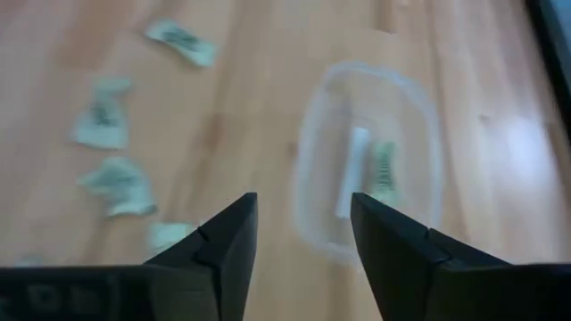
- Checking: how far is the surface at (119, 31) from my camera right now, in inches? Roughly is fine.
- 10 in
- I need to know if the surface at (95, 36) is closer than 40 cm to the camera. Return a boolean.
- true
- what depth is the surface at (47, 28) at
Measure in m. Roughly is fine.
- 0.24 m
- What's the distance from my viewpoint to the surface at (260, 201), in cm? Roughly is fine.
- 22 cm
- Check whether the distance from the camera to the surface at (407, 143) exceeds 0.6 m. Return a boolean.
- false
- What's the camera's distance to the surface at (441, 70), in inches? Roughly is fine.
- 12 in
